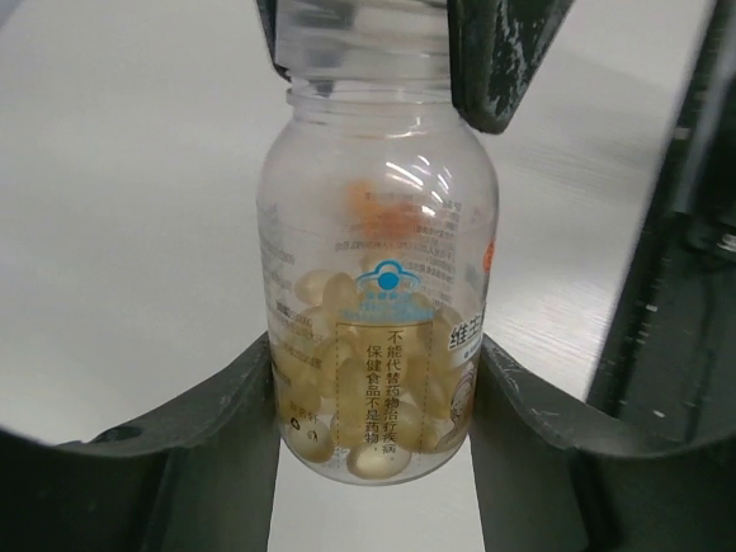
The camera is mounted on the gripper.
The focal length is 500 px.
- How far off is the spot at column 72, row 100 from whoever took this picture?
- roughly 52.5 cm
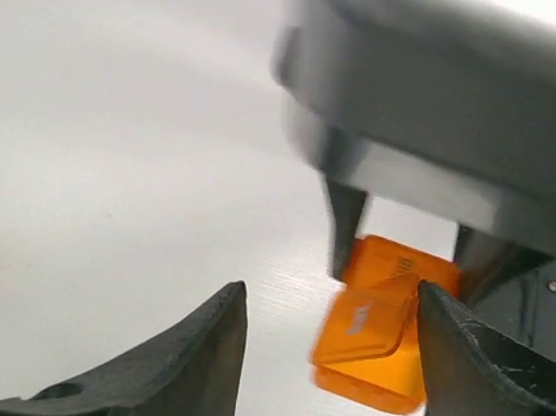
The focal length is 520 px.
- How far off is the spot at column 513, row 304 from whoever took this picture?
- roughly 46.7 cm
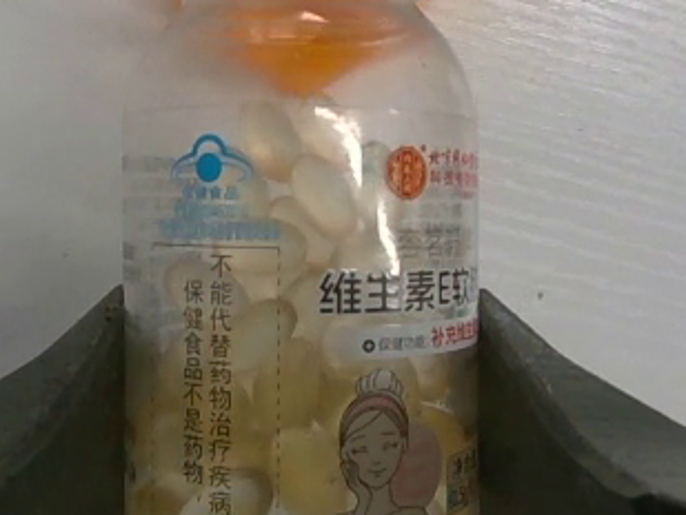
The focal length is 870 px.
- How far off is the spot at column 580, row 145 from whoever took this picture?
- roughly 19.1 cm
